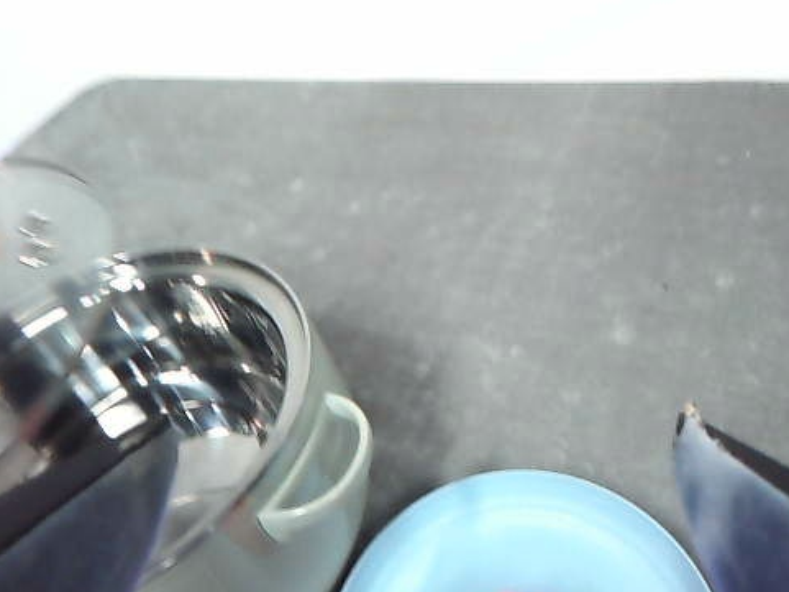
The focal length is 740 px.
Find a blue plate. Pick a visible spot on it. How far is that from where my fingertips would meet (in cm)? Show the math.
Where the fingertips would meet: at (425, 432), depth: about 13.4 cm
Blue plate: at (553, 538), depth: about 42.2 cm
Forward = object depth - fingertip depth = 42.2 - 13.4 = 28.8 cm
Right of the fingertips: about 7.2 cm
Down from the fingertips: about 11.6 cm
Total distance = sqrt(forward^2 + right^2 + down^2) = sqrt(28.8^2 + 7.2^2 + 11.6^2) = 31.9 cm
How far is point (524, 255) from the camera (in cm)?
60.2
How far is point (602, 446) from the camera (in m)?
0.463
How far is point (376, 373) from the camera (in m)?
0.543
